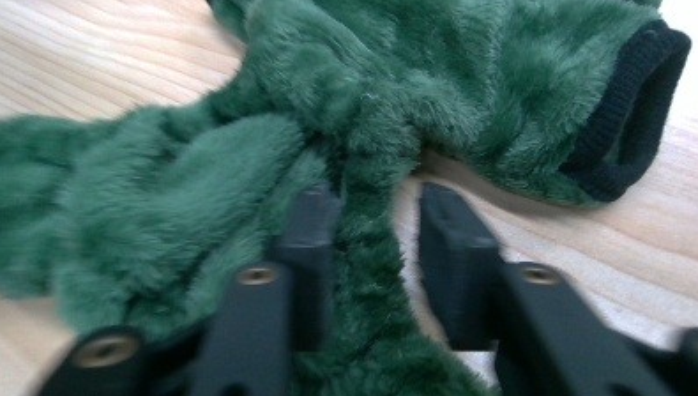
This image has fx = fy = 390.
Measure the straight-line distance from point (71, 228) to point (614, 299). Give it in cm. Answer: 13.9
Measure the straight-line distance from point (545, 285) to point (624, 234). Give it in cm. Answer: 6.7
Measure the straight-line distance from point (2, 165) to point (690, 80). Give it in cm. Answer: 22.0
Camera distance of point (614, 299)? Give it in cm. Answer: 10.4
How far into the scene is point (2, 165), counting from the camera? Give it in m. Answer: 0.103
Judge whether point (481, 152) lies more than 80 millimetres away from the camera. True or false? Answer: True.
